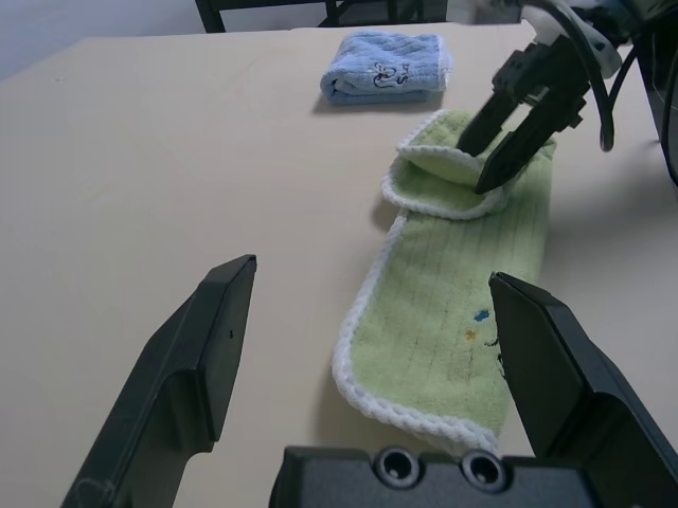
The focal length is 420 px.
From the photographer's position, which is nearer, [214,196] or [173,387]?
[173,387]

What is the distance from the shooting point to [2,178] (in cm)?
48.4

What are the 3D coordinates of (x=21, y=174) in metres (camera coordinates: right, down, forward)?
(-0.371, -0.097, 0.485)

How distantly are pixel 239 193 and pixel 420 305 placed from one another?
21.7 cm

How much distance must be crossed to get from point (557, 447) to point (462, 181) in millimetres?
302

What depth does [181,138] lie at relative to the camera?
49.1 cm

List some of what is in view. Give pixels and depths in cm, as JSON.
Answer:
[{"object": "worktop", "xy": [159, 158], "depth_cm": 46.9}, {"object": "green towel", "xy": [457, 318], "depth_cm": 27.4}]

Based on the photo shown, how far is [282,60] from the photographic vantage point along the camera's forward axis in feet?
1.944

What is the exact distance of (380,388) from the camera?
24.1 cm

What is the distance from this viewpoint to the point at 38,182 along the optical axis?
46.8cm

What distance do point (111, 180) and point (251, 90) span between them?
0.695ft

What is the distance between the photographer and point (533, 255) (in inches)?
12.28

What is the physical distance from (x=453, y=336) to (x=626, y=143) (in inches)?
11.08

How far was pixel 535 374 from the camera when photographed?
3.91 inches

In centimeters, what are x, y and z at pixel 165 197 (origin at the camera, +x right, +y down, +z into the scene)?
(-17.3, -5.9, 41.7)

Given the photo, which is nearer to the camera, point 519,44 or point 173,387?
point 173,387

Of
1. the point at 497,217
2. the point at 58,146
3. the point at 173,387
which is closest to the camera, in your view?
the point at 173,387

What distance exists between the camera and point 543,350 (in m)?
0.096
